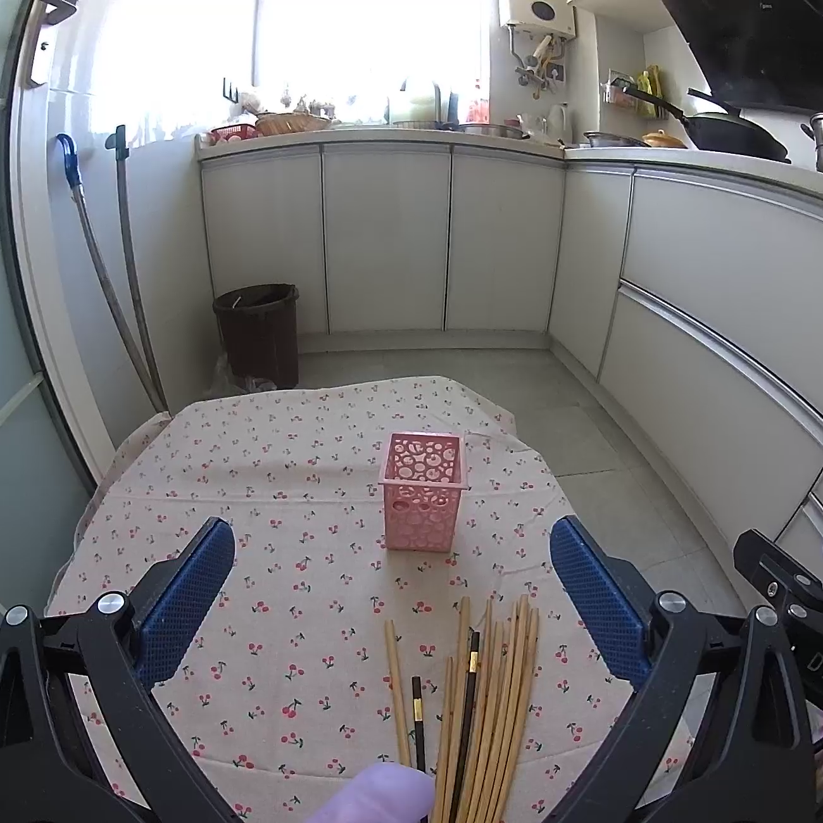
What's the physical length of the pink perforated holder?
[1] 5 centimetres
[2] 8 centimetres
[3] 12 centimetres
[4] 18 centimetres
3

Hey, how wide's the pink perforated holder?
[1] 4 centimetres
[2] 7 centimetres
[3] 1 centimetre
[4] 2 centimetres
2

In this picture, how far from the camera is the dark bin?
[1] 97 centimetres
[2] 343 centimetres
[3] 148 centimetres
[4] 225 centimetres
1

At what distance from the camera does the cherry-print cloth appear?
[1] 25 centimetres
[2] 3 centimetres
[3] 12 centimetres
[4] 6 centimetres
1

